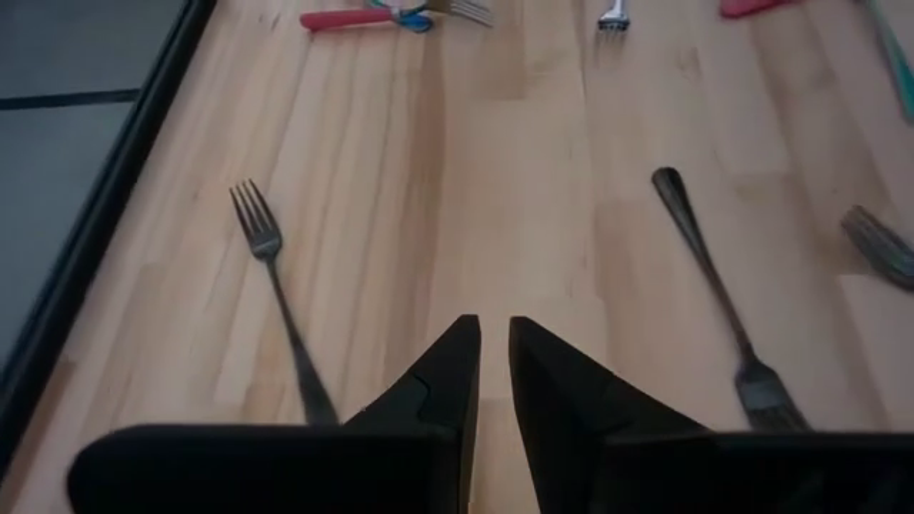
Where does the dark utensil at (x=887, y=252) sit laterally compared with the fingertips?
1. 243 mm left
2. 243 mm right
2

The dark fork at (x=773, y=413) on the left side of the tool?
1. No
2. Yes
1

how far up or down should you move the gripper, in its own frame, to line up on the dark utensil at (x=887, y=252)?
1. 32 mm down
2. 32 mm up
1

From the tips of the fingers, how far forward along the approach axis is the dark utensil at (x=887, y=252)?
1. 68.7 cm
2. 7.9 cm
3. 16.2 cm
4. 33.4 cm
3

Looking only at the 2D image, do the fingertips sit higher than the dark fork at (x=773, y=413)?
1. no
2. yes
2

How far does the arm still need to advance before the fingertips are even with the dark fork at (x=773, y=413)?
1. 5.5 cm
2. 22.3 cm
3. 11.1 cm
3

